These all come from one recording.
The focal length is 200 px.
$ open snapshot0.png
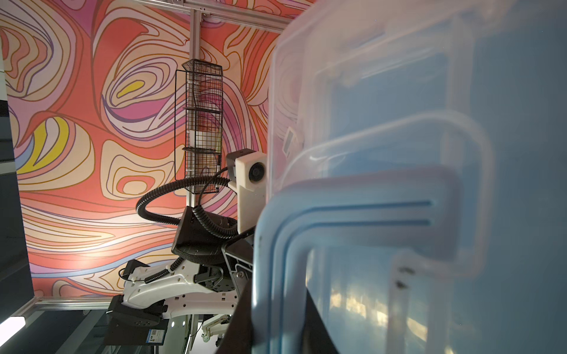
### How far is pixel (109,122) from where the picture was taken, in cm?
68.2 cm

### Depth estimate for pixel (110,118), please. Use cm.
68.1 cm

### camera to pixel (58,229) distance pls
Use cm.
71.1 cm

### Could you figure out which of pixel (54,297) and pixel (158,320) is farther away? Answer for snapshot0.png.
pixel (54,297)

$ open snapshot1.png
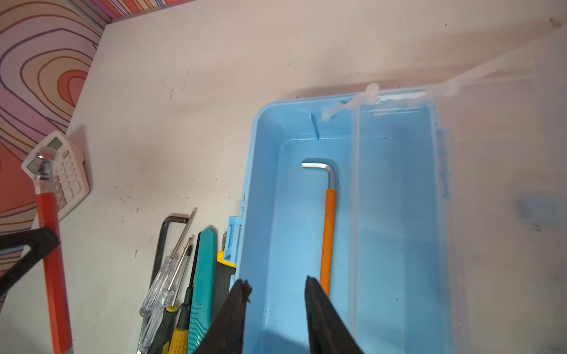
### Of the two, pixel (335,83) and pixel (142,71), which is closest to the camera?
pixel (335,83)

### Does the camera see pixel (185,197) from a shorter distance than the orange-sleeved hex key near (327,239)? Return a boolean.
false

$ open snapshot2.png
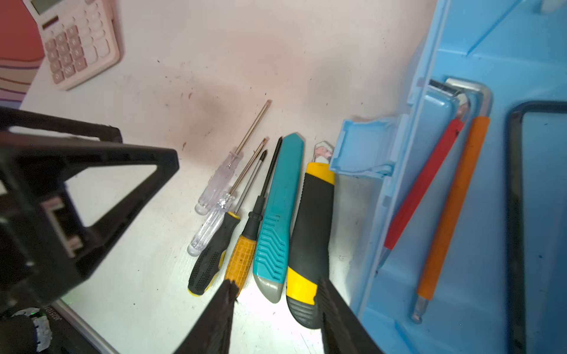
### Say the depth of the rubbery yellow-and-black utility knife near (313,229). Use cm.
18.8 cm

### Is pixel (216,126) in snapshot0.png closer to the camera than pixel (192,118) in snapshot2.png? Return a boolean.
false

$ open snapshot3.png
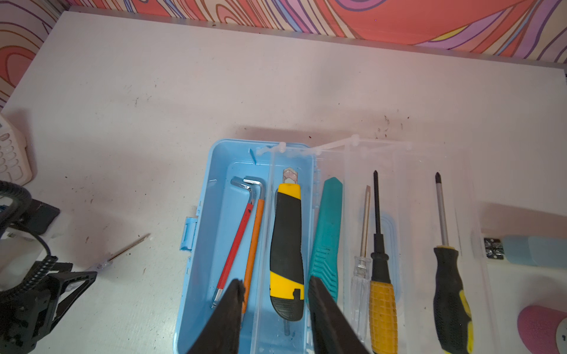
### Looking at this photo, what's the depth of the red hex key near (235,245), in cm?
31.5 cm

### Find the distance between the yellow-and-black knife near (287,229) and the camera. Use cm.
23.6 cm

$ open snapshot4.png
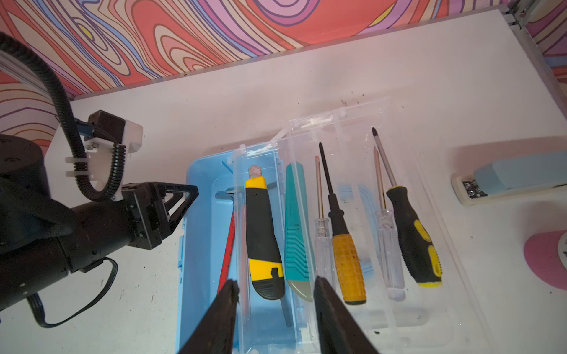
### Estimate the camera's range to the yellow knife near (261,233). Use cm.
24.6 cm

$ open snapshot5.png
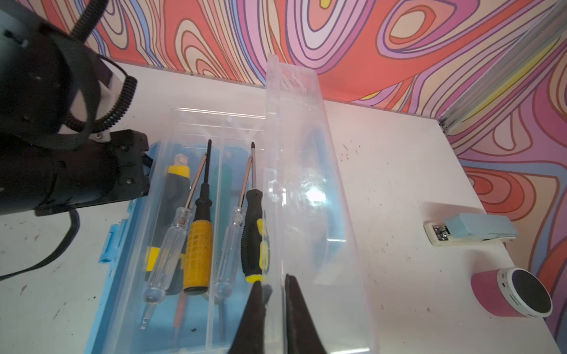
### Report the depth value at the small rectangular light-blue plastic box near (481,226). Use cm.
33.3 cm

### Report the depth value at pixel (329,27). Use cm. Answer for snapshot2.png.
23.4 cm

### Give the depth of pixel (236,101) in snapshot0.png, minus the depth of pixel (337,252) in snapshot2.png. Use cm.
54.6 cm

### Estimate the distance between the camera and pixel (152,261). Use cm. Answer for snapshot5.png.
21.4 cm

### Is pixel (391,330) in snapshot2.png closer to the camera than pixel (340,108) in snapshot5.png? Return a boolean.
true

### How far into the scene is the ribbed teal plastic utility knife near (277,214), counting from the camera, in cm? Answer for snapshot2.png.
20.0 cm

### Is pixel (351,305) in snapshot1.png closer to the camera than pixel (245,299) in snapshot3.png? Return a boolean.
true

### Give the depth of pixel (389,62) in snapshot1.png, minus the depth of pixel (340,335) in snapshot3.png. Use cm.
18.5 cm

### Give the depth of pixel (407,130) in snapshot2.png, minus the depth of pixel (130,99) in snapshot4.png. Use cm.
-42.7 cm

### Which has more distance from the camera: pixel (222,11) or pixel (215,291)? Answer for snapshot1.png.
pixel (222,11)

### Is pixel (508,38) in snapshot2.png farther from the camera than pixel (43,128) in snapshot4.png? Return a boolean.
false

